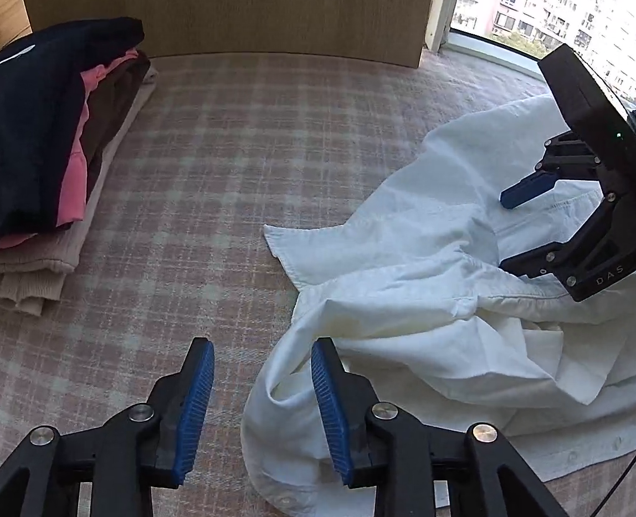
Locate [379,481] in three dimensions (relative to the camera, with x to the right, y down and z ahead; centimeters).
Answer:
(1.6, 5.0, 6.5)

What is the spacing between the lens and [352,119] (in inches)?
12.13

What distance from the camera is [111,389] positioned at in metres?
0.170

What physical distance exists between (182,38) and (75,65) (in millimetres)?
230

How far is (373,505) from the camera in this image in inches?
6.08

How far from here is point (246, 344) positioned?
19.6 cm

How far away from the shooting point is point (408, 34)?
1.127 feet

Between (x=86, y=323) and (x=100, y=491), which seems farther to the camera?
(x=86, y=323)

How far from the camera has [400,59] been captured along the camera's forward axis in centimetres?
37.2

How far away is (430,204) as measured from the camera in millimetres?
245

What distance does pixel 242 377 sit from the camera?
0.610 feet

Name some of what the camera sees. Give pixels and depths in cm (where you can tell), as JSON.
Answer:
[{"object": "crumpled white cotton shirt", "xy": [435, 303]}, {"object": "pink-and-cream checked bedcover", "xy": [213, 192], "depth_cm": 25.0}]

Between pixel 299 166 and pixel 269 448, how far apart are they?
20.7cm

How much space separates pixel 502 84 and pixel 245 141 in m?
0.395

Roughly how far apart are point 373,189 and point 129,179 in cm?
20.2

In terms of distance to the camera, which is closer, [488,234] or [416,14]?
[488,234]

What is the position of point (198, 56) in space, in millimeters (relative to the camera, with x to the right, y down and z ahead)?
(-142, -259, 359)

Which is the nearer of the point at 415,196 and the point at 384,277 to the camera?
the point at 384,277
